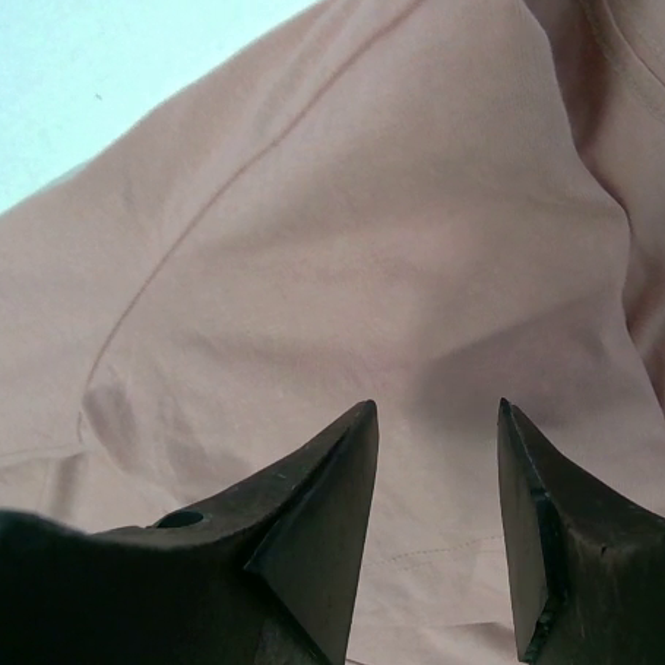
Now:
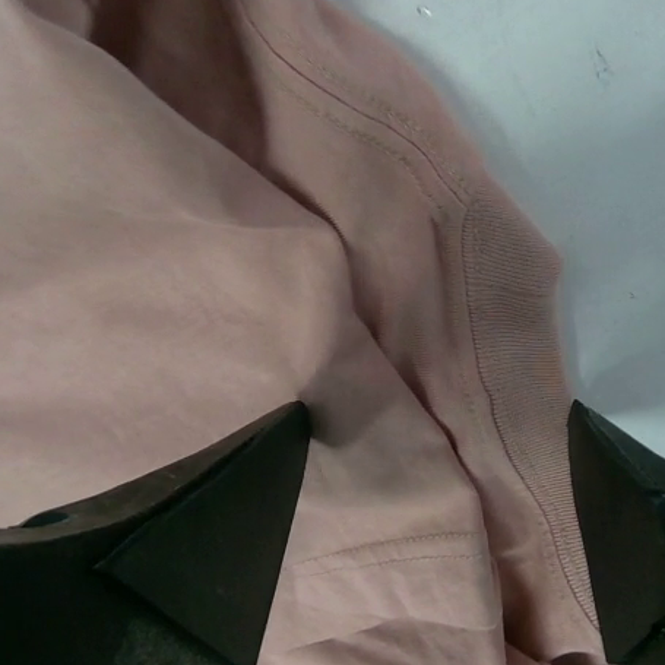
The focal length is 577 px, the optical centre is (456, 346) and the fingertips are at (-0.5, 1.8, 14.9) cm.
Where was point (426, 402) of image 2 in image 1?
[662, 400]
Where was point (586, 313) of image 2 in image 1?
out of view
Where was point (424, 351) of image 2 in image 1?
out of view
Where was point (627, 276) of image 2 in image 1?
out of view
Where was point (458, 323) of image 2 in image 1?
out of view
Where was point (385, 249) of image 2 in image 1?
out of view
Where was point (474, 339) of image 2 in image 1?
out of view
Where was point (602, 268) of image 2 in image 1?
out of view
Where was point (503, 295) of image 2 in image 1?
out of view
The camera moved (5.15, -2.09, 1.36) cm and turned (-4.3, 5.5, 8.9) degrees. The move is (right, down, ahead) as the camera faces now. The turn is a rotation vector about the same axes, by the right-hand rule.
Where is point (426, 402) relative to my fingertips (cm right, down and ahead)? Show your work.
Match in image 1: (662, 400)
Lens distortion: small
With the camera's turn undone = (662, 400) rotated by (4.3, -5.5, -8.9) degrees = (604, 328)
Parallax in x = 604 - 426 = 178 px
Pixels from centre = 604 - 456 = 148 px
Depth = (focal length * move right - pixels from centre * move ahead) / parallax = (577 * 5.15 - 148 * 1.36) / 178 = (2971.55 - 201.28) / 178 = 2770.27 / 178 = 15.6 cm
Right of the camera = (x - centre x) * depth / focal length = (426 - 456) * 15.6 / 577 = -0.8 cm
Down from the camera = (y - centre y) * depth / focal length = (402 - 346) * 15.6 / 577 = 1.5 cm
From the fingertips = (right, down, depth) - fingertips = (-0.8, 1.5, 15.6) - (-0.5, 1.8, 14.9) = (-0.3, -0.3, 0.7) cm
Between the fingers? maybe
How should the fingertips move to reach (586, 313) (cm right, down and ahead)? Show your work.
Match in image 1: out of view, so can't triangulate
Depth ≈ 14.2 cm
Right of the camera = (x - centre x) * depth / focal length = (586 - 456) * 14.2 / 577 = 3.2 cm
Down from the camera = (y - centre y) * depth / focal length = (313 - 346) * 14.2 / 577 = -0.8 cm
From the fingertips = (right, down, depth) - fingertips = (3.2, -0.8, 14.2) - (-0.5, 1.8, 14.9) = (3.7, -2.6, -0.7) cm
Between the fingers? no
